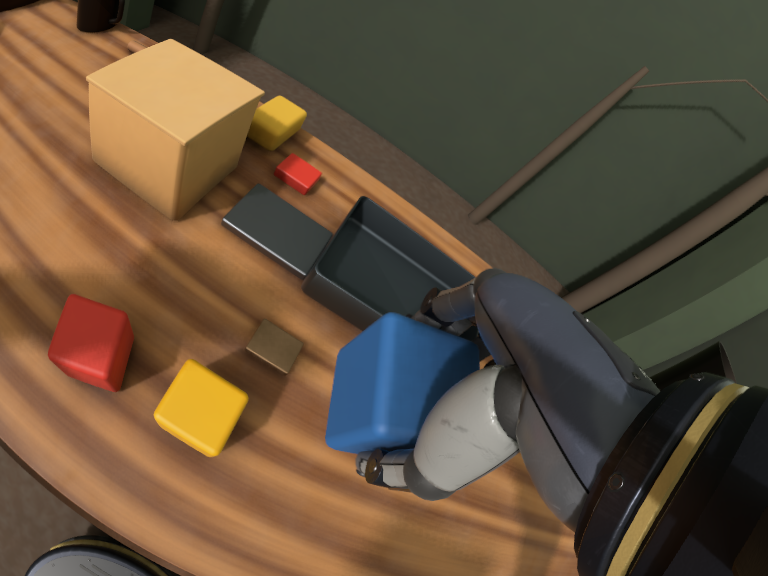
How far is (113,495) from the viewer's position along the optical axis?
0.665 feet

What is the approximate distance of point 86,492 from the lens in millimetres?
189

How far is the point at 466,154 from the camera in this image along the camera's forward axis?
230.0cm

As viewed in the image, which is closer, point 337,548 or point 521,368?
point 521,368

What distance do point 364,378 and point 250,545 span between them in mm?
238

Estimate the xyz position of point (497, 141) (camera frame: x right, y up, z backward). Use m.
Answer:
(0.757, 0.977, -2.153)

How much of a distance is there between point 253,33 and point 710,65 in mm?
3069

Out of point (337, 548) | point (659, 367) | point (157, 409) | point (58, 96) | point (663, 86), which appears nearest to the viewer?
point (157, 409)

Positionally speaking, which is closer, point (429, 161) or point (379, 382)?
point (379, 382)

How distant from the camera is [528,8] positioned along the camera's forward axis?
4.776 feet

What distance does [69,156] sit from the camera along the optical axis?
0.297 m

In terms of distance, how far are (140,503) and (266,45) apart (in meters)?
2.754

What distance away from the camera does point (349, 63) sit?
2045 millimetres

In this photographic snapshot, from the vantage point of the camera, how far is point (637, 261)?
1.925m

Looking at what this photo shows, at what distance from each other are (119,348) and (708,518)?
32.3 cm

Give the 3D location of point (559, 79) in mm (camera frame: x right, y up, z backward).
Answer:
(1055, 1254, -1702)

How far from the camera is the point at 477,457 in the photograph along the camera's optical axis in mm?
93

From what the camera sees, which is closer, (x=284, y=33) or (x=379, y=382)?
(x=379, y=382)

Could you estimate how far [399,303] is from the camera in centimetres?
46.4

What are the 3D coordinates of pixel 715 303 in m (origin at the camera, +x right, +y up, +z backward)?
(2.139, -0.100, -1.586)

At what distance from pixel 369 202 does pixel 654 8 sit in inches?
87.50

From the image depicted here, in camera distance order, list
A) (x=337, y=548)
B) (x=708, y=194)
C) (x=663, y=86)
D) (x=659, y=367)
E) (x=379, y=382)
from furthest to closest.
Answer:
(x=659, y=367) > (x=708, y=194) > (x=663, y=86) > (x=337, y=548) > (x=379, y=382)

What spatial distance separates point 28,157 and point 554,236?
9.441 feet
